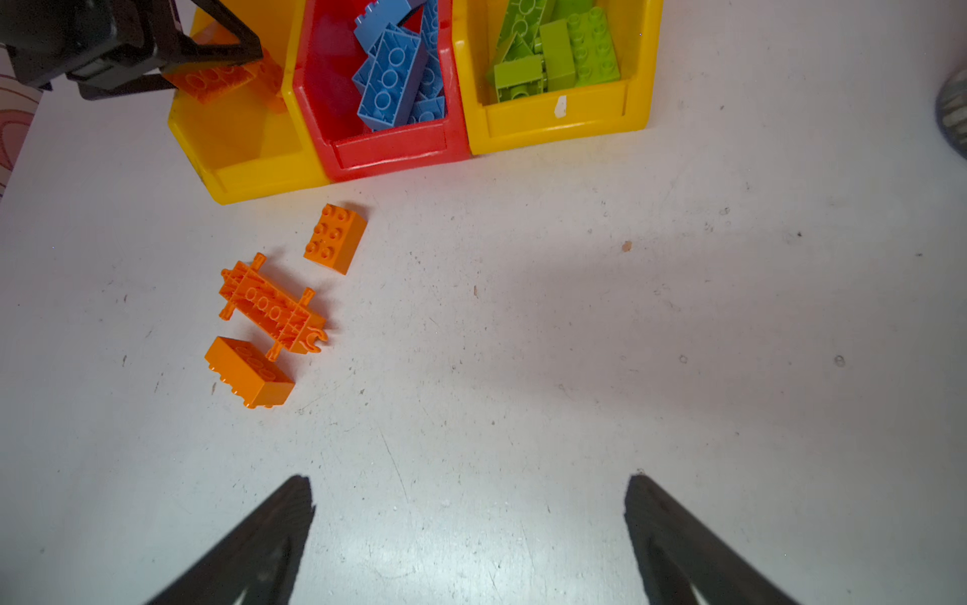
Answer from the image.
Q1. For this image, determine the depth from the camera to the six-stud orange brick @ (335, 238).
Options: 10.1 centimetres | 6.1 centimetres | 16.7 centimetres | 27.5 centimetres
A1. 27.5 centimetres

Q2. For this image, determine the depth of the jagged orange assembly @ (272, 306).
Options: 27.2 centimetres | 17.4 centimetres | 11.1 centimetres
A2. 27.2 centimetres

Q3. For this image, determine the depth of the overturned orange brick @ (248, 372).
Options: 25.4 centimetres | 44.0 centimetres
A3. 25.4 centimetres

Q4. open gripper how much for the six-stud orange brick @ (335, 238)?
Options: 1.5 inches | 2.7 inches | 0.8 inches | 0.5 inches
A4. 1.5 inches

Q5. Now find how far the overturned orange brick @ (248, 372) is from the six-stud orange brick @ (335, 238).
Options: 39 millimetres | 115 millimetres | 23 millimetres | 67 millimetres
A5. 115 millimetres

